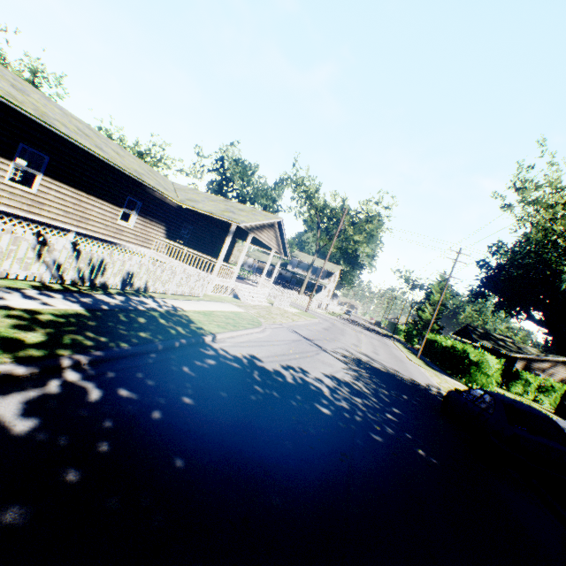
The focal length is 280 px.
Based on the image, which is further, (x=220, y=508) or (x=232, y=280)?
(x=232, y=280)

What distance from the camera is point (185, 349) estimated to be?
22.4ft

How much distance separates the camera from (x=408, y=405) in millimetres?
9758

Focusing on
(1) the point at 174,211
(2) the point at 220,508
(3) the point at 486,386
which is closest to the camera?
(2) the point at 220,508

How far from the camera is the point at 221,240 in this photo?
25.2 meters

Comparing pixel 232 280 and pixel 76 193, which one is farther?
pixel 232 280

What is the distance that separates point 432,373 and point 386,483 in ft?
63.8

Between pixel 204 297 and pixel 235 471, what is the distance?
40.5ft

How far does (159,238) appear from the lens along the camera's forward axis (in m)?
18.0

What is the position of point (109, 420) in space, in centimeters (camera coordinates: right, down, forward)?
(-217, 172, 353)

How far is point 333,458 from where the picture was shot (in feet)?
15.3

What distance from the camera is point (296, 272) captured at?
200ft

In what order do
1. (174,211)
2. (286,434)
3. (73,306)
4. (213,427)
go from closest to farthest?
(213,427) < (286,434) < (73,306) < (174,211)

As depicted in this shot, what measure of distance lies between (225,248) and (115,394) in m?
13.1

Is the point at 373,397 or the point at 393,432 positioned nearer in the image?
the point at 393,432

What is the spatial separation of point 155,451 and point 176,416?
0.82 metres

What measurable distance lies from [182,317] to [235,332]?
6.10ft

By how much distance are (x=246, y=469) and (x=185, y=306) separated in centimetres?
810

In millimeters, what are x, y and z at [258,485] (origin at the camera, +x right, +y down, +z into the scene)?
(-295, 2449, 3430)

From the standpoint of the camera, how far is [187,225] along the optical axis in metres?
20.3

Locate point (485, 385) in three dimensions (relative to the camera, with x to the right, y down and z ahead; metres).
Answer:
(14.99, 7.55, 20.91)

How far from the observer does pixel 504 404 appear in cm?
766

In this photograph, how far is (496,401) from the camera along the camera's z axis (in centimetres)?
788
